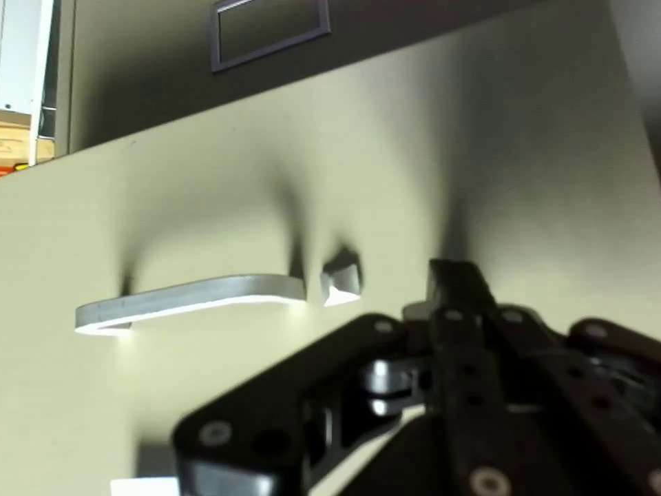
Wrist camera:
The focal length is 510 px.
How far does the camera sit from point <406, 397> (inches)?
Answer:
It's 4.9 inches away.
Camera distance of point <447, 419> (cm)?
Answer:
It's about 8.2 centimetres away.
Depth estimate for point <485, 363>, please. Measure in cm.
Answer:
Its depth is about 9.8 centimetres.
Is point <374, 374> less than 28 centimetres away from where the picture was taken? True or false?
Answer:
True.
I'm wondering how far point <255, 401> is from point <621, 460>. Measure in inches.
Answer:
Just about 2.4 inches.
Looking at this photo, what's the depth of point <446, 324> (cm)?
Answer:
I'd estimate 12.1 centimetres.
